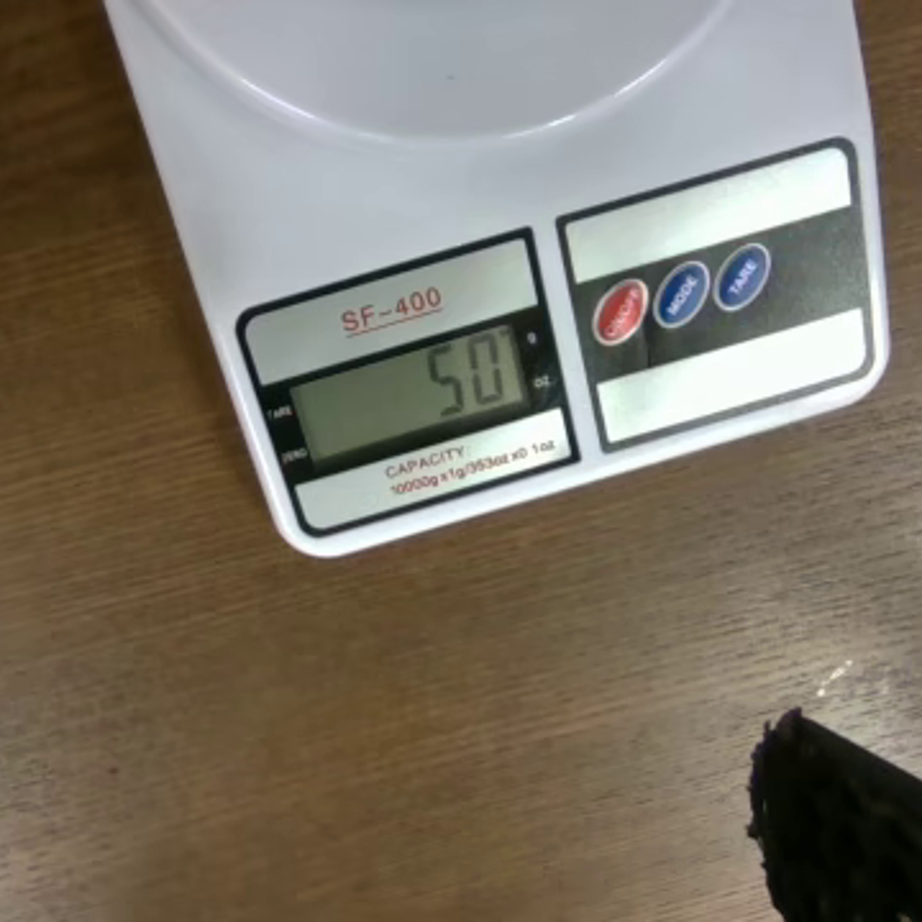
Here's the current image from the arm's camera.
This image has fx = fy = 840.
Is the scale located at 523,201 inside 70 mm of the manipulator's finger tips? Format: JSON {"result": false}
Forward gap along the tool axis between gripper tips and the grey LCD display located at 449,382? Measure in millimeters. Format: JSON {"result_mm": 109}
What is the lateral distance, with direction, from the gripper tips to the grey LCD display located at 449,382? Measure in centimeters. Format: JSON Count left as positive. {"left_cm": -1.6}
